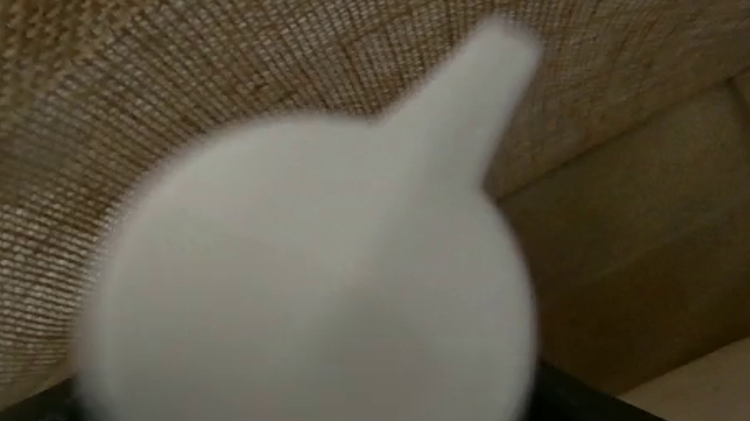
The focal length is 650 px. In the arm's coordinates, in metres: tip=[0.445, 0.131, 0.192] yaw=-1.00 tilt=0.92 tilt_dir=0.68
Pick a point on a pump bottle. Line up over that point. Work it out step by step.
Pump bottle: pixel (311, 359)
Going straight down, the gripper lands at: (317, 350)
Gap right in the image ≈ 0.006 m
Gap up in the image ≈ 0.002 m
Image right, in the arm's axes = (cos(yaw), sin(yaw)) = (cos(-1.00), sin(-1.00)) = (0.540, -0.841)
Image up, in the arm's axes = (-sin(yaw), cos(yaw)) = (0.841, 0.540)
Move = gap right × image right + gap up × image up = 0.006 × (0.540, -0.841) + 0.002 × (0.841, 0.540) = (0.005, -0.004) m
Goal = tip + move = (0.445, 0.131) + (0.005, -0.004) = (0.450, 0.127) m
Length of the move = √(0.005² + (-0.004)²) = 0.006 m
Lined up already (within 0.02 m)? 0.006 < 0.02, so yes
